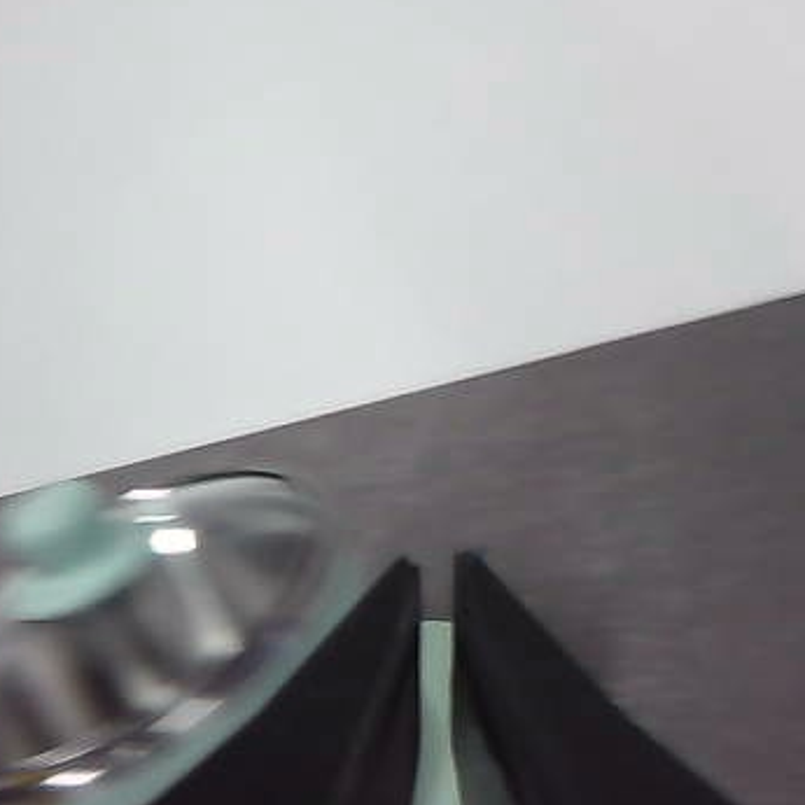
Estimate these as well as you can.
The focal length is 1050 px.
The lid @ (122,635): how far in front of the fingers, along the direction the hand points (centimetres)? 17.4
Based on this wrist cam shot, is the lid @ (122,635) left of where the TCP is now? yep
